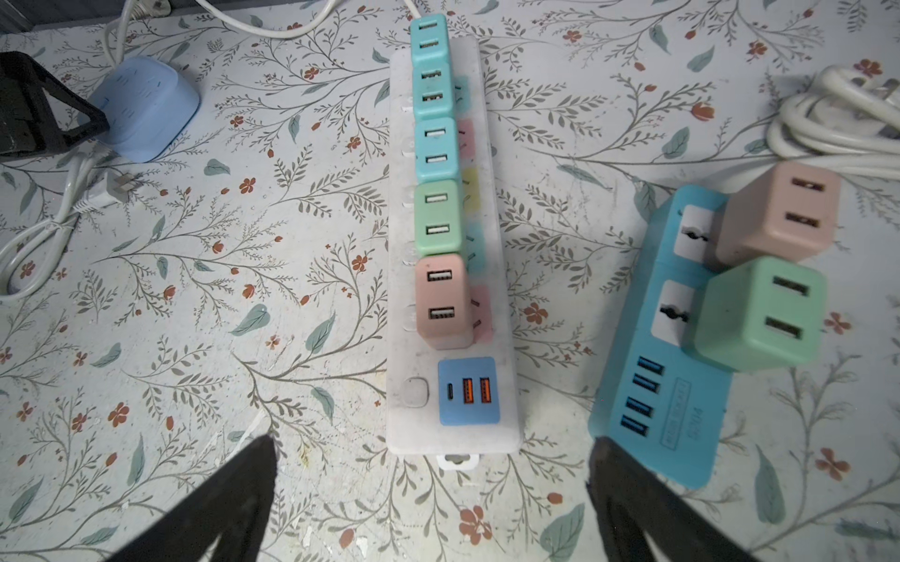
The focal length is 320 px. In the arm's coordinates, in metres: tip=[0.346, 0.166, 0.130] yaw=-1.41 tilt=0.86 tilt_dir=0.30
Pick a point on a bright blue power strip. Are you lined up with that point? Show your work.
Bright blue power strip: at (692, 438)
Spot straight below the gripper: (456, 432)
Offset right in the image ≈ 0.118 m
Offset up in the image ≈ -0.002 m
Image right, in the arm's axes = (cos(yaw), sin(yaw)) = (cos(-1.41), sin(-1.41)) = (0.160, -0.987)
Image up, in the arm's axes = (-sin(yaw), cos(yaw)) = (0.987, 0.160)
Move = offset right × image right + offset up × image up = 0.118 × (0.160, -0.987) + (-0.002) × (0.987, 0.160) = (0.017, -0.117) m
Goal = tip + move = (0.346, 0.166) + (0.017, -0.117) = (0.363, 0.049) m
Distance to move = √(0.017² + (-0.117)²) = 0.118 m
Lined up (within 0.02 m)? 0.118 ≥ 0.02, so no
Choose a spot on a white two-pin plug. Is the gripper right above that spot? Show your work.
White two-pin plug: at (114, 188)
Spot straight below the gripper: (456, 432)
Offset right in the image ≈ -0.329 m
Offset up in the image ≈ 0.203 m
Image right, in the arm's axes = (cos(yaw), sin(yaw)) = (cos(-1.41), sin(-1.41)) = (0.160, -0.987)
Image up, in the arm's axes = (-sin(yaw), cos(yaw)) = (0.987, 0.160)
Move = offset right × image right + offset up × image up = -0.329 × (0.160, -0.987) + 0.203 × (0.987, 0.160) = (0.148, 0.357) m
Goal = tip + move = (0.346, 0.166) + (0.148, 0.357) = (0.494, 0.523) m
Distance to move = √(0.148² + 0.357²) = 0.386 m
Lined up (within 0.02 m)? 0.386 ≥ 0.02, so no
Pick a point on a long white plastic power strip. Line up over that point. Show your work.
Long white plastic power strip: at (400, 204)
Spot straight below the gripper: (456, 432)
Offset right in the image ≈ -0.036 m
Offset up in the image ≈ 0.143 m
Image right, in the arm's axes = (cos(yaw), sin(yaw)) = (cos(-1.41), sin(-1.41)) = (0.160, -0.987)
Image up, in the arm's axes = (-sin(yaw), cos(yaw)) = (0.987, 0.160)
Move = offset right × image right + offset up × image up = -0.036 × (0.160, -0.987) + 0.143 × (0.987, 0.160) = (0.135, 0.058) m
Goal = tip + move = (0.346, 0.166) + (0.135, 0.058) = (0.481, 0.224) m
Distance to move = √(0.135² + 0.058²) = 0.147 m
Lined up to begin with (within 0.02 m)? 0.147 ≥ 0.02, so no
